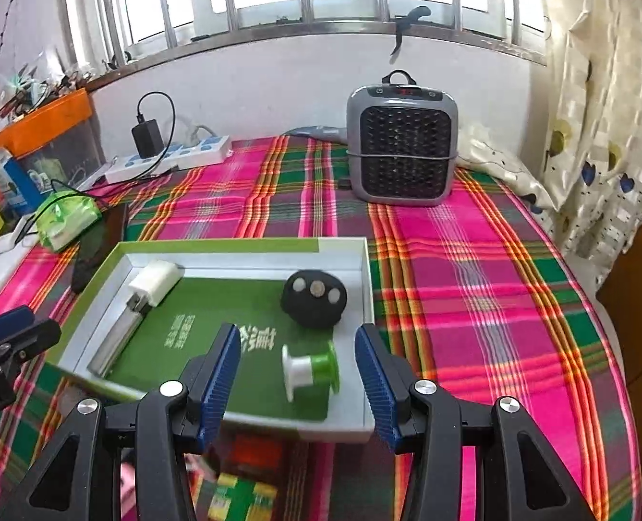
Looking at pixel [396, 494] and pixel [397, 322], the one further back is pixel [397, 322].
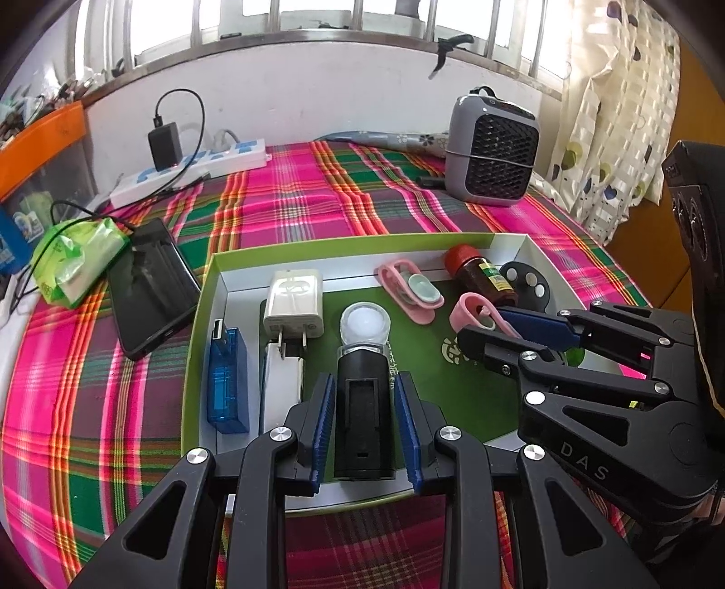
Looking at pixel [511, 149] and pixel [523, 383], the one further back is pixel [511, 149].
